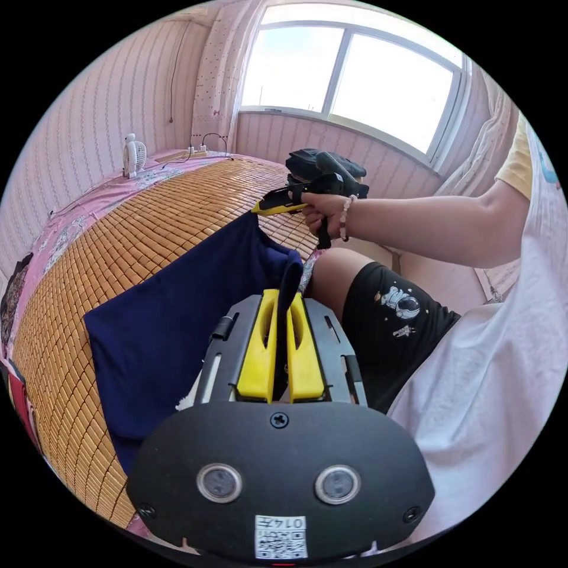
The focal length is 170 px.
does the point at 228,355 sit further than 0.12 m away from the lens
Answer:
No
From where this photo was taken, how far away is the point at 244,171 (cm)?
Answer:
96 cm
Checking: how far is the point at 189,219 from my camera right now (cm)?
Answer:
56 cm
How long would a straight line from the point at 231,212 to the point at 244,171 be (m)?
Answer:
0.61 m
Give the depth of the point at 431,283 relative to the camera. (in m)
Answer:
1.09 m
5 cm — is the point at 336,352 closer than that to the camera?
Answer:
No
